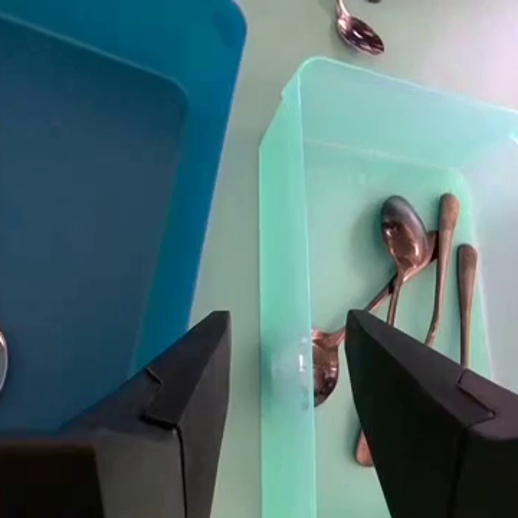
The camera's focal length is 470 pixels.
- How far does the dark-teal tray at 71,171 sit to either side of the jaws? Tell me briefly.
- Something like 10.6 cm left.
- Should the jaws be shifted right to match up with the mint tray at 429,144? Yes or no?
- Yes
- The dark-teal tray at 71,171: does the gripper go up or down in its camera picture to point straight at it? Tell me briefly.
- Up.
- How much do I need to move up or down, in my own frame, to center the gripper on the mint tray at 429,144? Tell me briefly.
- A correction of 1.7 cm up.
